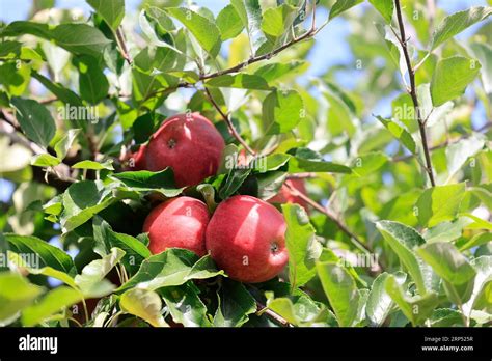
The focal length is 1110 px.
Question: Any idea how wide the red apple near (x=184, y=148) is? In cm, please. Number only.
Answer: 8.5

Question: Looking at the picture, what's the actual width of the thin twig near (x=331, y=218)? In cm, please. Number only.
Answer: 0.7

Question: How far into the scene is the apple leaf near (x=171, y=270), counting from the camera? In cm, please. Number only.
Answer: 93.6

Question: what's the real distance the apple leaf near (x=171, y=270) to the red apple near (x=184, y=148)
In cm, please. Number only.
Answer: 15.7

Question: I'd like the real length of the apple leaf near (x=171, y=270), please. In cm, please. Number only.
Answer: 8.4

